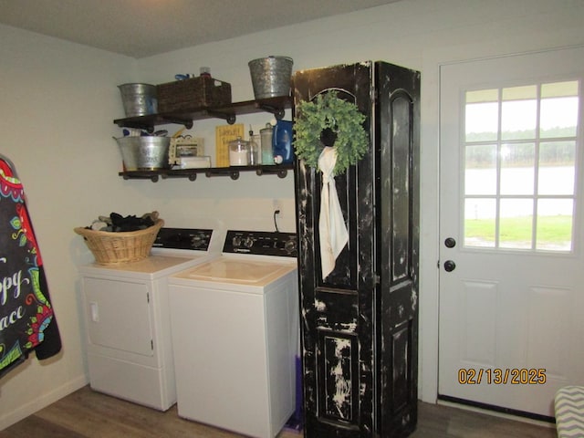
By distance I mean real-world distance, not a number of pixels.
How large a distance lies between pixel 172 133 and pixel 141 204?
0.65 meters

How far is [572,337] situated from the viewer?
2072mm

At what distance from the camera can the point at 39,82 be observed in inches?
99.1

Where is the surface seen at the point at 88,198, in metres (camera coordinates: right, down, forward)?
(-1.49, -0.15, 2.83)

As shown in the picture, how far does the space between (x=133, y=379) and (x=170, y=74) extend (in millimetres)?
2225

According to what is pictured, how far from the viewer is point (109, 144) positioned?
2973mm

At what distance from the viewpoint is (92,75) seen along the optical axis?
283 cm

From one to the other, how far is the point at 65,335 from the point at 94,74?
1.88 m

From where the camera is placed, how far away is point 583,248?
79.1 inches

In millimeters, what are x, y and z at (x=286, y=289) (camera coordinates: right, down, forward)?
(-35, 413, 2264)

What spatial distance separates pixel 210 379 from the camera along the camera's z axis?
2.23 meters

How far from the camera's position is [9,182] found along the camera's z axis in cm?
137

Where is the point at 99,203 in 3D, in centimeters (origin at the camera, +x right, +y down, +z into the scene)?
(-145, -12, 291)

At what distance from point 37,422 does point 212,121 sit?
2.26 meters

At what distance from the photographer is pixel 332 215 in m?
1.84

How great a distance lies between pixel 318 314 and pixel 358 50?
160 cm

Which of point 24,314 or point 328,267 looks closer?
point 24,314

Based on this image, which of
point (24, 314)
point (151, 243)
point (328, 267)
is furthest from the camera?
point (151, 243)

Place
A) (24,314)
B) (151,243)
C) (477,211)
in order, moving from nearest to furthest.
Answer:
(24,314)
(477,211)
(151,243)

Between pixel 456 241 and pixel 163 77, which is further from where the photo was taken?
pixel 163 77

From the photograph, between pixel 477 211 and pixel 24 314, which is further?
pixel 477 211

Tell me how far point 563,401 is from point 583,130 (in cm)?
131

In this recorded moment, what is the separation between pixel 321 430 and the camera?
2029mm
